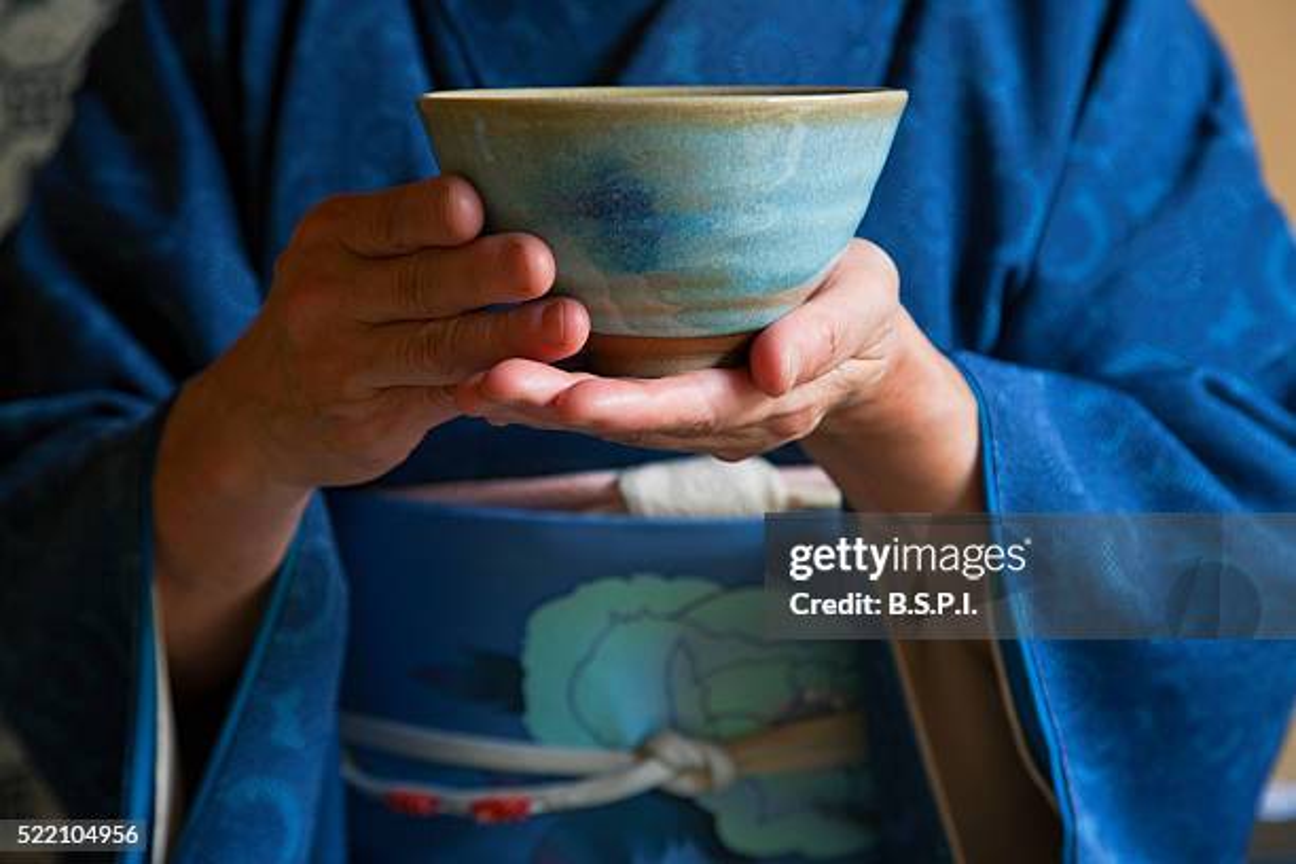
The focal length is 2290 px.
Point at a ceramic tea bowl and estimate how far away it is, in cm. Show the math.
Position in the image: (674, 202)
Opposite edges: (441, 168), (860, 214)
Size in the image = √((860 - 441)² + (214 - 168)²) = 422 px
True size ≈ 10.9 cm
Distance = focal length · true size / size in the image = 2290 · 10.9 / 422 = 59.1 cm
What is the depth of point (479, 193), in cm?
60.4
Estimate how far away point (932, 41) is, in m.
0.875
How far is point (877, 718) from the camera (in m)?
0.863
